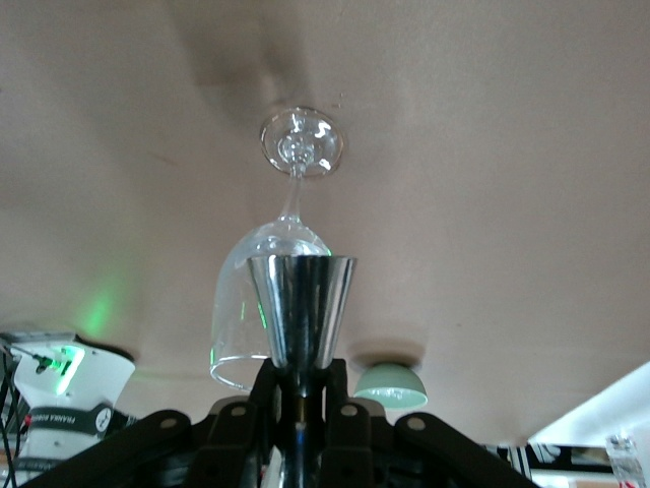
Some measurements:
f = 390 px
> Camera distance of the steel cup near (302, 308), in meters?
0.129 m
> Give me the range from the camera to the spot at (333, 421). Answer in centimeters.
11.3 cm
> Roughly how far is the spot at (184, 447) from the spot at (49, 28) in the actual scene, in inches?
11.7 in
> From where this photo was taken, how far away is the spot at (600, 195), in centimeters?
35.7 cm
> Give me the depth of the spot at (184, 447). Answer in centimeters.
10.8 cm
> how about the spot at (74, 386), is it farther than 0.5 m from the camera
yep
